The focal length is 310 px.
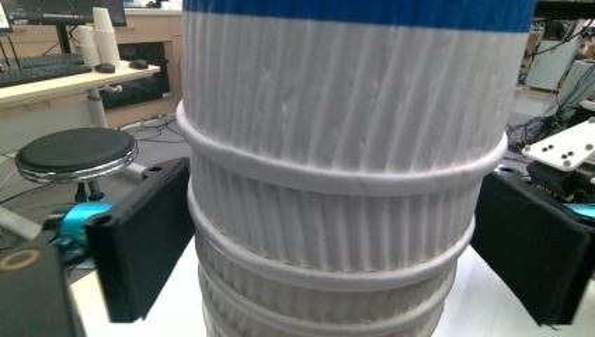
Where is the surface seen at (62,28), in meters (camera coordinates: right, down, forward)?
(-1.269, -0.752, 1.628)

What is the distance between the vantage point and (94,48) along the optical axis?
1428mm

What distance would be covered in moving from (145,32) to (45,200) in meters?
1.51

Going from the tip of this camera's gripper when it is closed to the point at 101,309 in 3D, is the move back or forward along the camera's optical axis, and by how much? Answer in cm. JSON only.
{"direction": "forward", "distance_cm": 23.4}

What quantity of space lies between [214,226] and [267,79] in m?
0.03

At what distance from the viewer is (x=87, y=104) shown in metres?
1.70

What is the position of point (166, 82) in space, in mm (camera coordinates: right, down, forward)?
(-1195, -783, 2754)

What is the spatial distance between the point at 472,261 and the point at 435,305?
17.99 inches

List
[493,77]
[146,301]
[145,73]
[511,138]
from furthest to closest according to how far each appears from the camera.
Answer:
[511,138] > [145,73] > [146,301] > [493,77]

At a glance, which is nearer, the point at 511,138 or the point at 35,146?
the point at 35,146

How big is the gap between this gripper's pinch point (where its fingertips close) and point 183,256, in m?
0.37

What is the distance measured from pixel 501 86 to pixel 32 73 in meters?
1.65

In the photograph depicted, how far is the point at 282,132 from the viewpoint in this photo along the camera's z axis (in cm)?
4.5

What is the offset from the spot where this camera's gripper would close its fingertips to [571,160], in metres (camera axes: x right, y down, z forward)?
(0.258, -0.015, 0.181)

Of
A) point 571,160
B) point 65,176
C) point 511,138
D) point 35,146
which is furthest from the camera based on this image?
point 511,138

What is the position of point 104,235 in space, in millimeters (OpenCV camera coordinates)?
(-39, 14, 61)

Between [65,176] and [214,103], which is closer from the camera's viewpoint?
[214,103]

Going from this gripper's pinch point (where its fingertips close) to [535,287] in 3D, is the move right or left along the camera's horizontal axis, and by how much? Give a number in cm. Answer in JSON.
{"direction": "right", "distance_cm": 4.5}

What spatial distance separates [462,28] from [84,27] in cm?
183.2

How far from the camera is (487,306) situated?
0.38 meters

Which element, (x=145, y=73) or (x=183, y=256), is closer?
(x=183, y=256)

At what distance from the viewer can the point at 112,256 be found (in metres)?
0.06

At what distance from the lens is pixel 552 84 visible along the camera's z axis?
3818 millimetres

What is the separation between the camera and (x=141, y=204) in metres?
0.07

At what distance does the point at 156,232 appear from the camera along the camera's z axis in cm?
7.2

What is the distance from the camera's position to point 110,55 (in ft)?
4.74

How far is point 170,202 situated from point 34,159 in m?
1.09
